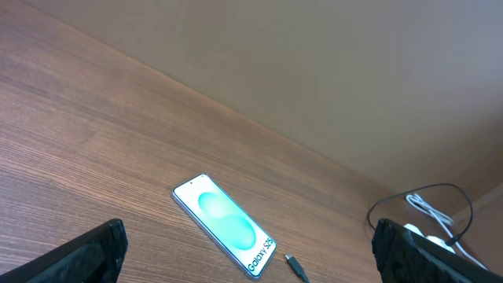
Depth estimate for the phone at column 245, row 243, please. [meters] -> Approximately 0.311 m
